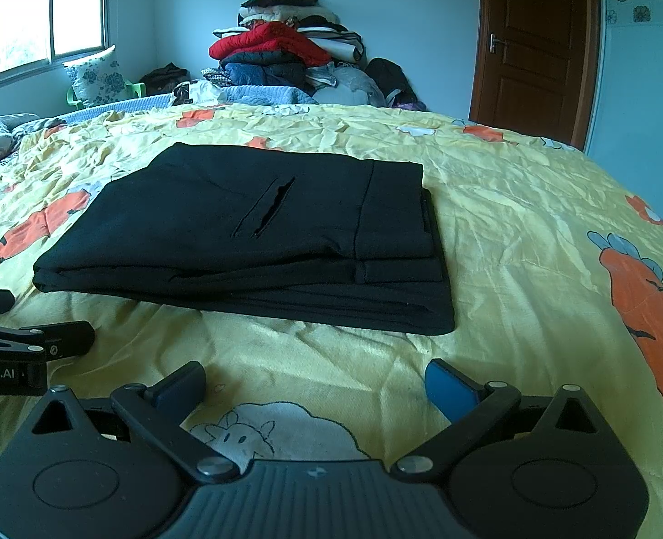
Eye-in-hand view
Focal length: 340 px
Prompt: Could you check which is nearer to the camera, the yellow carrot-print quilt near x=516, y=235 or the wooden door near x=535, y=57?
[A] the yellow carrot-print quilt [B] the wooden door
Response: A

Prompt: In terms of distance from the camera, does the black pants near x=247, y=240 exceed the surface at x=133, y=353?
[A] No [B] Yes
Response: B

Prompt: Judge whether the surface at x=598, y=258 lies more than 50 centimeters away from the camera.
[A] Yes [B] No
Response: B

